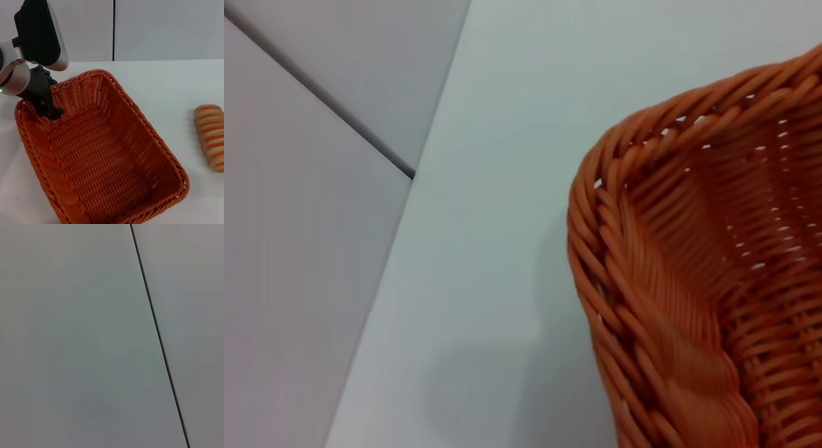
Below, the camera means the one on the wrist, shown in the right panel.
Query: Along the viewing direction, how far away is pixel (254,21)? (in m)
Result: Its depth is about 0.226 m.
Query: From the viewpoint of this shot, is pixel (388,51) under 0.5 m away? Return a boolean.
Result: True
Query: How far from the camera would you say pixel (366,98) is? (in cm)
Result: 28.7 cm, roughly.
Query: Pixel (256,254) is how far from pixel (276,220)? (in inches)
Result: Best guess: 0.6 in.
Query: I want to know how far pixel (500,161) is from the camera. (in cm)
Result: That's 31.5 cm.
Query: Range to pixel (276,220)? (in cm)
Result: 24.9 cm from the camera.
